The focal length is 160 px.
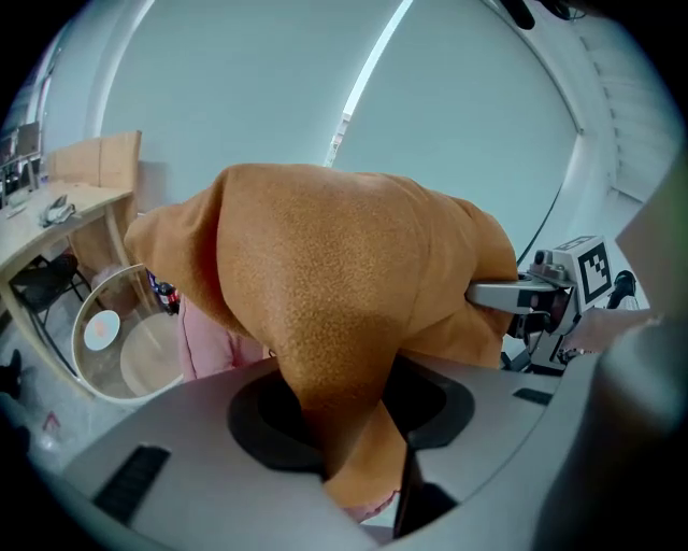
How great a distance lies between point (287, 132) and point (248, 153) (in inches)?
7.89

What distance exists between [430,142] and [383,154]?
241 mm

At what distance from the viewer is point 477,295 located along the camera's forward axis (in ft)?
0.464

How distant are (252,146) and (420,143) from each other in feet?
2.494

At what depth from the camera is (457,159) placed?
0.613 meters

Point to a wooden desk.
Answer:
(66, 210)

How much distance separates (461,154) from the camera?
0.596m

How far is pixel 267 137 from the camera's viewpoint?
1.807ft

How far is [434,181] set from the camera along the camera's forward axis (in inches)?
26.50

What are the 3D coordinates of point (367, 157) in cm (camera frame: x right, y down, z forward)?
(9.1, -49.7, 60.9)

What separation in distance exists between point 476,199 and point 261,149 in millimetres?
1136

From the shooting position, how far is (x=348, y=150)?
58.7 cm

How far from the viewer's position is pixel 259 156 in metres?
0.594

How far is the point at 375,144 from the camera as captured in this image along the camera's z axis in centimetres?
57.8

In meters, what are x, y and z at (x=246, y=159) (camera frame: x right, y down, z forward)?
(-0.458, -0.525, 0.591)

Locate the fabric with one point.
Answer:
[323,323]
